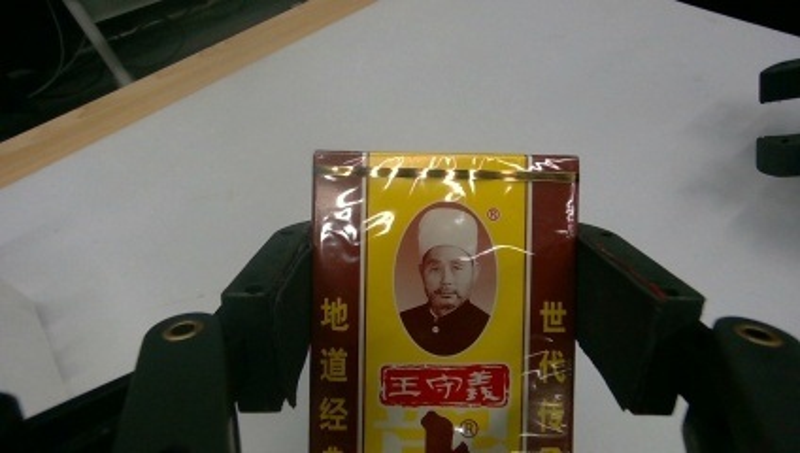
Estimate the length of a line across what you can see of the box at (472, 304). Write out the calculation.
Real span ≈ 5.8 cm
Endpoints: (313, 301), (571, 306)
Apparent span = √((571 - 313)² + (306 - 301)²) = 258 px
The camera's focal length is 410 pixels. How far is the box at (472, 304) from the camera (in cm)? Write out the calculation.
Distance from the camera = focal length · real span / apparent span = 410 · 5.8 / 258 = 9.2 cm
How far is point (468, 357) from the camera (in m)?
0.09
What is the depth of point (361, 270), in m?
0.09
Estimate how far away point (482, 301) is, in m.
0.09
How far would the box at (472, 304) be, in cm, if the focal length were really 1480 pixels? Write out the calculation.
Distance from the camera = focal length · real span / apparent span = 1480 · 5.8 / 258 = 33.3 cm
